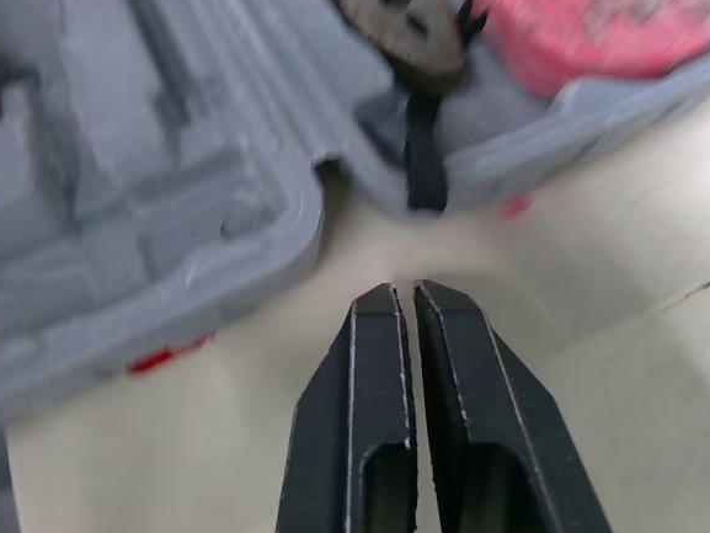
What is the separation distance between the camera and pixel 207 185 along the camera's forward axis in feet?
0.383

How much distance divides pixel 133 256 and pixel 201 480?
0.052 m

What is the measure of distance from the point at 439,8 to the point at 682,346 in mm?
98

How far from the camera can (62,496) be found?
9.7cm

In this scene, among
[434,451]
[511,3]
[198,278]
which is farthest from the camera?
[511,3]

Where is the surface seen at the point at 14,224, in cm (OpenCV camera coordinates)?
(-7.5, -0.9, 10.6)

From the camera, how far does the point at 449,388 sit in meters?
0.064

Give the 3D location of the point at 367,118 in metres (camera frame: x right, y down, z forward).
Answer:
(0.003, -0.035, 0.114)

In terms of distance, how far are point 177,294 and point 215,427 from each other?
0.111ft

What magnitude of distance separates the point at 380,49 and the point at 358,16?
1.1 cm

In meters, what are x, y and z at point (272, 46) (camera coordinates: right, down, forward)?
(-0.020, -0.052, 0.114)

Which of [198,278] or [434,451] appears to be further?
[198,278]

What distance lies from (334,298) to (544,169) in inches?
2.18

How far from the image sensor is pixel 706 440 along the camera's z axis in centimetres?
10.1

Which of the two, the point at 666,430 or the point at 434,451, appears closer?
the point at 434,451

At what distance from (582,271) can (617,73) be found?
4.5 centimetres

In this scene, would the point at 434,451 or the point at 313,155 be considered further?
the point at 313,155

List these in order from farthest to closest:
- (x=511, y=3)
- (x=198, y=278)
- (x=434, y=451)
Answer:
(x=511, y=3) → (x=198, y=278) → (x=434, y=451)

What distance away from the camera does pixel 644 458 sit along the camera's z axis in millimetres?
100

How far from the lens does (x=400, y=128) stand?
115 millimetres

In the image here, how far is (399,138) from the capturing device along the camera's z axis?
11.4 centimetres

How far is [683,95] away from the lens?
103mm

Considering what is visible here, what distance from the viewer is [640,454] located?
10.0cm
